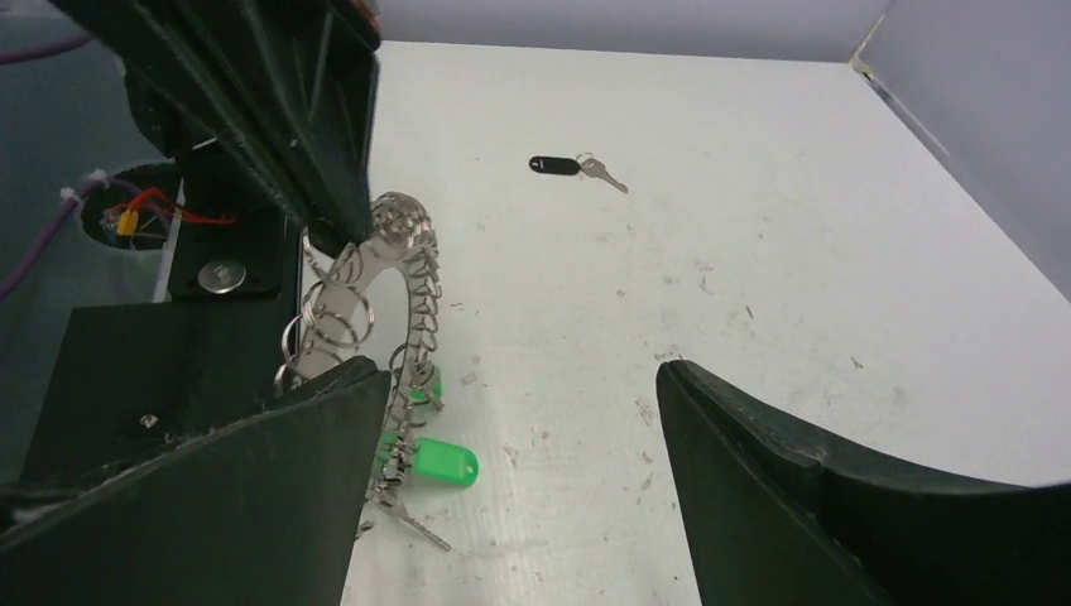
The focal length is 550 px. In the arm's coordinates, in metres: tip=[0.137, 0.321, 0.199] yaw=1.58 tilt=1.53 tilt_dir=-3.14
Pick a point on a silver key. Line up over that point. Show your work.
Silver key: pixel (592, 167)
Spot straight below the gripper: (467, 552)
Offset right in the picture: about 0.095 m
Offset up in the picture: about 0.348 m
Picture right, in the arm's axes = (cos(yaw), sin(yaw)) = (cos(1.58), sin(1.58)) = (-0.009, 1.000)
Picture up, in the arm's axes = (-sin(yaw), cos(yaw)) = (-1.000, -0.009)
Move = offset right * picture right + offset up * picture up = 0.095 * (-0.009, 1.000) + 0.348 * (-1.000, -0.009) = (-0.349, 0.092) m
Goal = tip + move = (0.137, 0.321) + (-0.349, 0.092) = (-0.212, 0.413) m
Length of the move = sqrt((-0.349)^2 + 0.092^2) = 0.361 m
Lined up before the move (within 0.02 m)? 0.361 >= 0.02, so no
